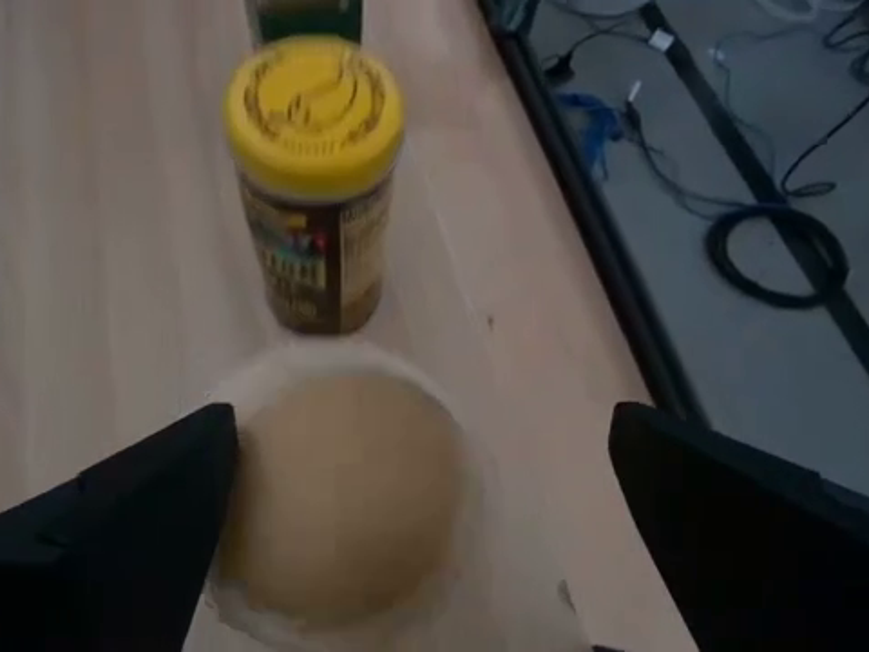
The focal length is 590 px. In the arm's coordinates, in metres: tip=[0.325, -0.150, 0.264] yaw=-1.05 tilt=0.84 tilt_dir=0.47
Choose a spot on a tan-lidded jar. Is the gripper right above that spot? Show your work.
Tan-lidded jar: pixel (341, 484)
Where the gripper would land: (422, 436)
Gap right in the picture ≈ -0.015 m
Gap up in the picture ≈ -0.009 m
Picture right, in the arm's axes = (cos(yaw), sin(yaw)) = (cos(-1.05), sin(-1.05)) = (0.498, -0.867)
Picture up, in the arm's axes = (-sin(yaw), cos(yaw)) = (0.867, 0.498)
Move = gap right × picture right + gap up × picture up = -0.015 × (0.498, -0.867) + (-0.009) × (0.867, 0.498) = (-0.015, 0.009) m
Target = tip + move = (0.325, -0.150) + (-0.015, 0.009) = (0.310, -0.141) m
Distance to move = √((-0.015)² + 0.009²) = 0.017 m
Lined up (within 0.02 m)? 0.017 < 0.02, so yes
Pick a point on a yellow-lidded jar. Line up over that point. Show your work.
Yellow-lidded jar: pixel (312, 182)
Where the gripper would land: (422, 436)
Gap right in the picture ≈ -0.024 m
Gap up in the picture ≈ 0.070 m
Picture right, in the arm's axes = (cos(yaw), sin(yaw)) = (cos(-1.05), sin(-1.05)) = (0.498, -0.867)
Picture up, in the arm's axes = (-sin(yaw), cos(yaw)) = (0.867, 0.498)
Move = gap right × picture right + gap up × picture up = -0.024 × (0.498, -0.867) + 0.070 × (0.867, 0.498) = (0.049, 0.056) m
Target = tip + move = (0.325, -0.150) + (0.049, 0.056) = (0.374, -0.094) m
Distance to move = √(0.049² + 0.056²) = 0.074 m
Lined up before the move (within 0.02 m)? 0.074 ≥ 0.02, so no
